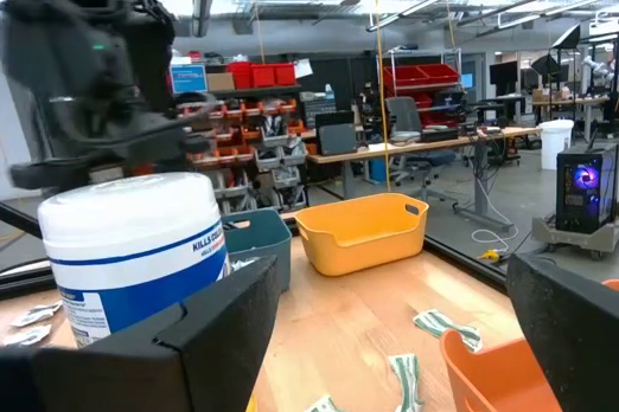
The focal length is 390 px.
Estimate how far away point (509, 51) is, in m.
5.00
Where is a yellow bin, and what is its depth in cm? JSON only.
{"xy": [357, 243], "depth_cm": 57.0}
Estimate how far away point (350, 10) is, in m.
4.68
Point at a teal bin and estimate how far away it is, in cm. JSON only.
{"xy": [256, 232], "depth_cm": 67.6}
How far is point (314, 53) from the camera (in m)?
4.20
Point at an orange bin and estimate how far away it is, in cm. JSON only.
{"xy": [499, 385], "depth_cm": 30.9}
